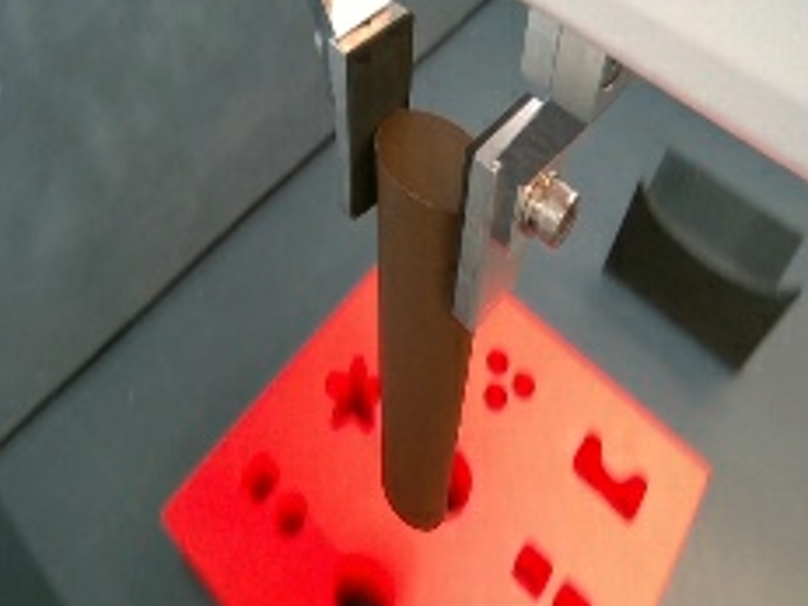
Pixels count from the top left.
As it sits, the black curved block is 6.2 cm tall.
